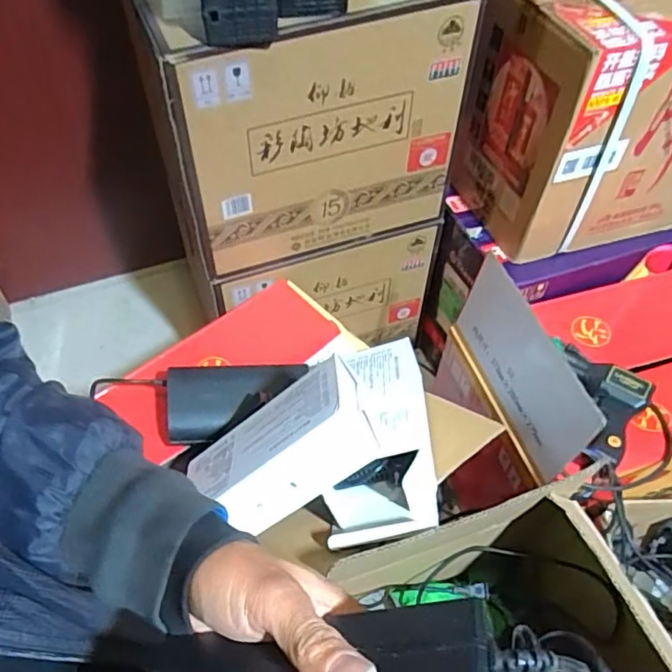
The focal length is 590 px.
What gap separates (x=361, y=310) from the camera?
1.074 meters

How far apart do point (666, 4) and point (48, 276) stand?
1.130 m

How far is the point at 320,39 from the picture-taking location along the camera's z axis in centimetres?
71.8

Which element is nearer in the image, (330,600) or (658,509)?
(330,600)

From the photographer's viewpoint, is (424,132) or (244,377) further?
(424,132)

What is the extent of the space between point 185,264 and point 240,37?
68.6 cm

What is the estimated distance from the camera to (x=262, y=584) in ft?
0.830

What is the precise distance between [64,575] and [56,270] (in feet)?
3.525

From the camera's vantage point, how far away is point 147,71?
3.204 feet

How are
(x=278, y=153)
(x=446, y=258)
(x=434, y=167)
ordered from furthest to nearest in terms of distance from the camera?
(x=446, y=258) → (x=434, y=167) → (x=278, y=153)

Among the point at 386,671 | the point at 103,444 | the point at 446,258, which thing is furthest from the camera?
the point at 446,258

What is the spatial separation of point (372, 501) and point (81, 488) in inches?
15.37

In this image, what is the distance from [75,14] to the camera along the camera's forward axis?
949mm

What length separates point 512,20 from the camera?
0.807 m

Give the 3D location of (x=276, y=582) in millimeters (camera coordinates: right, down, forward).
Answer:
(-28, 116, 255)

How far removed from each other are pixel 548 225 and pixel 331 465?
50.1 cm

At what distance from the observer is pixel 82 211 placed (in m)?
1.171

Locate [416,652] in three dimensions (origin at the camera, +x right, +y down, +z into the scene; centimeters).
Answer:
(3.3, 13.4, 22.8)

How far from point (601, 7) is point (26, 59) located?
808 millimetres

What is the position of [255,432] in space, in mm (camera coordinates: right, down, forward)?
(-91, 110, 625)

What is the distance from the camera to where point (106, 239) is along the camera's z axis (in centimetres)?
122.3

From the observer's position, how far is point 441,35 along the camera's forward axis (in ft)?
2.542

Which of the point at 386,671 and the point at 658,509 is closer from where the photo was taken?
the point at 386,671
